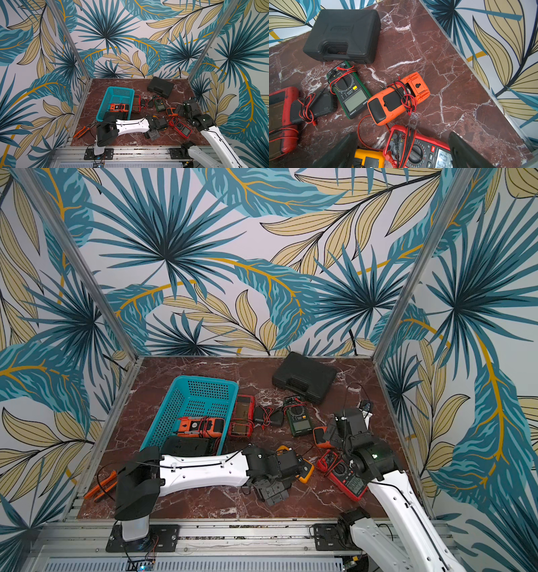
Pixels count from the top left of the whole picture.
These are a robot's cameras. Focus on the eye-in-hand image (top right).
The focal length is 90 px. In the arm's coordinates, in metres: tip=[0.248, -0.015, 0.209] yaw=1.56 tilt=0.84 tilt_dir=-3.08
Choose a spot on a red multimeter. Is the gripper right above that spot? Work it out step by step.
Red multimeter: pixel (416, 149)
Spot straight below the gripper: (406, 127)
Offset right in the image ~ 0.021 m
Offset up in the image ~ -0.043 m
Image right, in the arm's axes = (cos(yaw), sin(yaw)) = (cos(1.56), sin(1.56)) = (0.011, 1.000)
Image up, in the arm's axes = (-sin(yaw), cos(yaw)) = (-1.000, 0.011)
Move = offset right * image right + offset up * image up = 0.021 * (0.011, 1.000) + (-0.043) * (-1.000, 0.011) = (0.043, 0.021) m
Goal = tip + move = (0.248, -0.015) + (0.043, 0.021) = (0.291, 0.006) m
Distance to move = sqrt(0.043**2 + 0.021**2) = 0.048 m
Lined up (within 0.02 m)? 0.048 >= 0.02, so no
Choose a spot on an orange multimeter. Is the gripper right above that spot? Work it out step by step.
Orange multimeter: pixel (397, 98)
Spot straight below the gripper: (406, 127)
Offset right in the image ~ -0.025 m
Offset up in the image ~ 0.068 m
Image right, in the arm's axes = (cos(yaw), sin(yaw)) = (cos(1.56), sin(1.56)) = (0.011, 1.000)
Image up, in the arm's axes = (-sin(yaw), cos(yaw)) = (-1.000, 0.011)
Move = offset right * image right + offset up * image up = -0.025 * (0.011, 1.000) + 0.068 * (-1.000, 0.011) = (-0.068, -0.024) m
Goal = tip + move = (0.248, -0.015) + (-0.068, -0.024) = (0.180, -0.039) m
Distance to move = sqrt((-0.068)**2 + (-0.024)**2) = 0.072 m
Lined up (within 0.02 m)? 0.072 >= 0.02, so no
